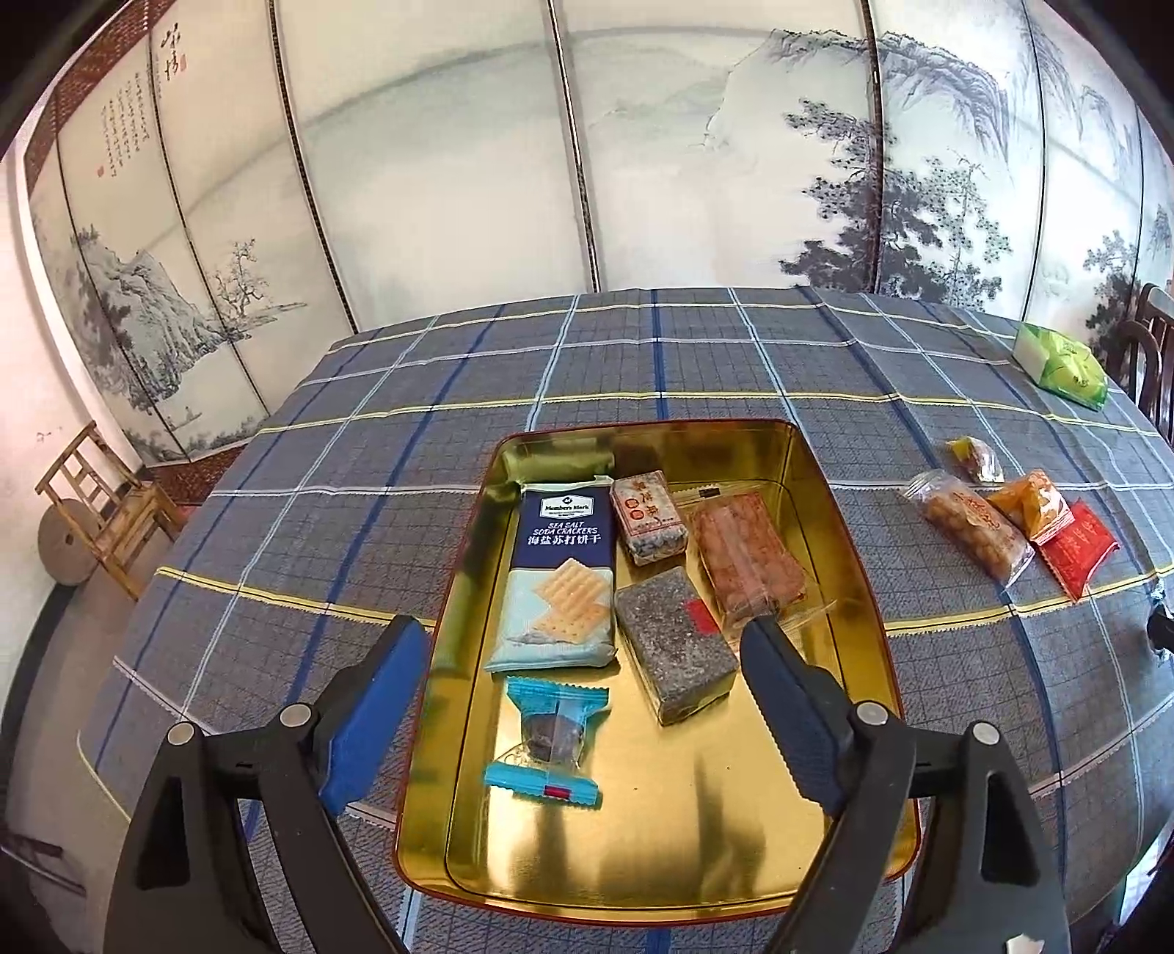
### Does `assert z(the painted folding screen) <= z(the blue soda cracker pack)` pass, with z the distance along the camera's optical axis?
no

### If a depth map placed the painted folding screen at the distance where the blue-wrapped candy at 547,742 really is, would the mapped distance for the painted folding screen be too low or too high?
too low

